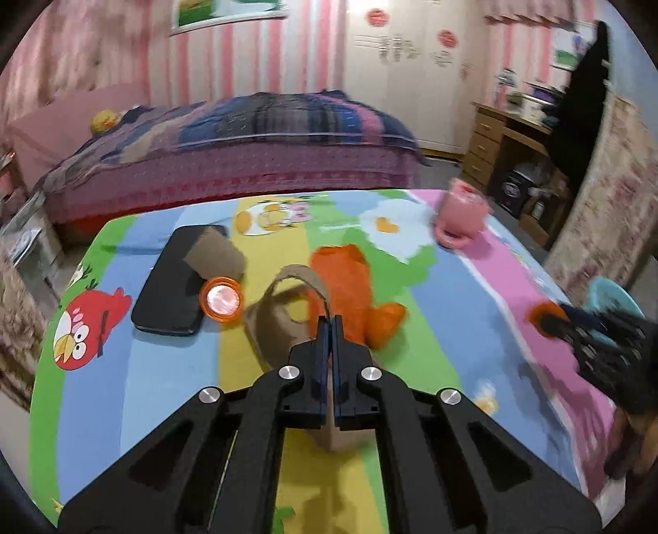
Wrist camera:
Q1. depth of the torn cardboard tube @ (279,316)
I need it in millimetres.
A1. 216 mm

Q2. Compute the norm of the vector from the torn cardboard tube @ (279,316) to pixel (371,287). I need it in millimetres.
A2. 93 mm

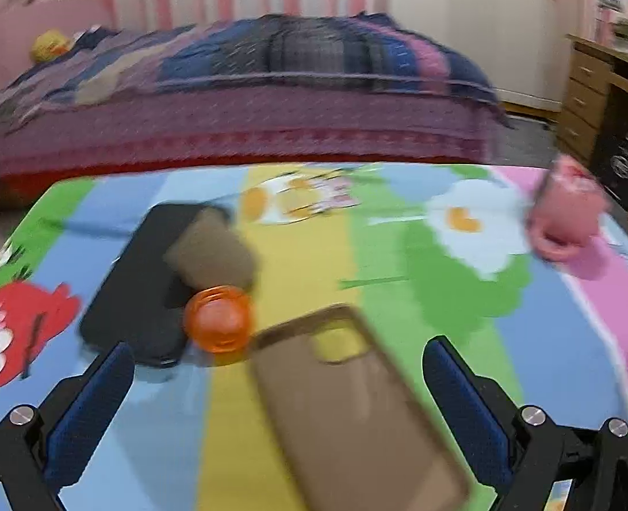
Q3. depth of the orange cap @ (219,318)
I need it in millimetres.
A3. 206 mm

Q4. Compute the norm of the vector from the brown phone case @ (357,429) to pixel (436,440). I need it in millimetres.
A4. 44 mm

